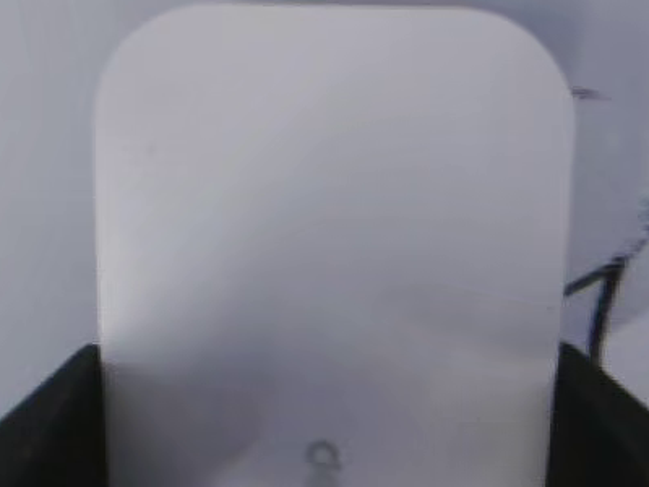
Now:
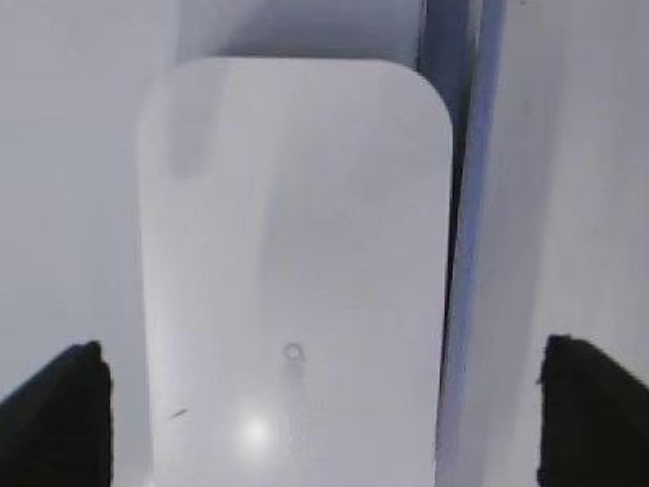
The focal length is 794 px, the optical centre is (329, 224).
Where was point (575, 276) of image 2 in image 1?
out of view
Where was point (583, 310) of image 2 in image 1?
out of view
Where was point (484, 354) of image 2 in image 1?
out of view
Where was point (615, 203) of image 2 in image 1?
out of view
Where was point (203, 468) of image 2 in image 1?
out of view
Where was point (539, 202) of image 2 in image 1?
out of view
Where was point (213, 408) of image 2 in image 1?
out of view
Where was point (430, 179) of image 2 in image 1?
out of view
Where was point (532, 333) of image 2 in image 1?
out of view
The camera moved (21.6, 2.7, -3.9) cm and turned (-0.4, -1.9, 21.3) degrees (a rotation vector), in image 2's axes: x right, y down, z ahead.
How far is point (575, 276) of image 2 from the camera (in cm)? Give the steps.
In image 1: out of view, so can't triangulate
Depth by eye ≈ 20.5 cm
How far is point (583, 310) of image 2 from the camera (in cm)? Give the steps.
In image 1: out of view, so can't triangulate
Depth by eye ≈ 20.8 cm
